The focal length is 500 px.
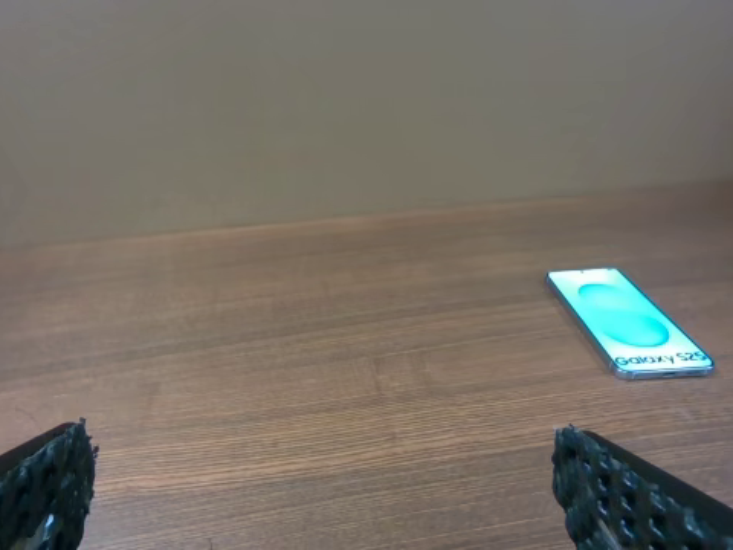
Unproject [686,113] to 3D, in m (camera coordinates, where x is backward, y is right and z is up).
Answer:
(-0.650, 0.404, 0.204)

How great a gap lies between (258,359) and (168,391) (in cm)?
7.1

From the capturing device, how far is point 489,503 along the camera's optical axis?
10.91 inches

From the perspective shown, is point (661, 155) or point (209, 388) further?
point (661, 155)

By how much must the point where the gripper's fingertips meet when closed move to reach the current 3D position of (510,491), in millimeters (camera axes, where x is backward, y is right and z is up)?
(-189, 88, -88)

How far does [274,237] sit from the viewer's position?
58.0 centimetres

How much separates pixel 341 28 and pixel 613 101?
347 millimetres

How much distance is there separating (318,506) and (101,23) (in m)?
0.495

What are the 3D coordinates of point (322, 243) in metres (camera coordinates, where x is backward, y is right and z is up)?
(-0.561, -0.050, 0.035)

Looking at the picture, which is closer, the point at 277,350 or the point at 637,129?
the point at 277,350

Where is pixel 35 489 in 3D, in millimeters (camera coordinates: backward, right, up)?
(-74, -52, -34)

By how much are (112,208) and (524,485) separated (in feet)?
1.715

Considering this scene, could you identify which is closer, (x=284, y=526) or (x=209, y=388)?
(x=284, y=526)

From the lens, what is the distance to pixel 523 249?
540 millimetres

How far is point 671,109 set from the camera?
64.4cm

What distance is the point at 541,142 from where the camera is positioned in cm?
63.2

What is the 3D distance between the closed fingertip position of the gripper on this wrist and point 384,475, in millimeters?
216

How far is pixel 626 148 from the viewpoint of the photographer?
0.660 metres

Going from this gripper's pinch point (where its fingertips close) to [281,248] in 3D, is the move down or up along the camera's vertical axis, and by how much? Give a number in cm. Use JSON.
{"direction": "up", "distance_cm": 6.4}

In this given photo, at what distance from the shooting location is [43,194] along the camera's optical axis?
0.547 metres

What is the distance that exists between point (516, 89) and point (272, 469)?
0.505 m

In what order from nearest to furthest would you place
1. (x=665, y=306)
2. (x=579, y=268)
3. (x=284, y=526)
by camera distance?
(x=284, y=526)
(x=665, y=306)
(x=579, y=268)

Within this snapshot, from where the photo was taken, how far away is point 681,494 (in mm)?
71

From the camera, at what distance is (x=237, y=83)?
0.530 m

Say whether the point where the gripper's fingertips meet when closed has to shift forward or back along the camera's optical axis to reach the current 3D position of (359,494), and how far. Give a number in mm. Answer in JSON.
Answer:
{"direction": "forward", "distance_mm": 186}

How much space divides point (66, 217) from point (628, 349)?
0.594 meters

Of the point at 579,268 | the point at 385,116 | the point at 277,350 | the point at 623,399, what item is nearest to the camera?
the point at 623,399
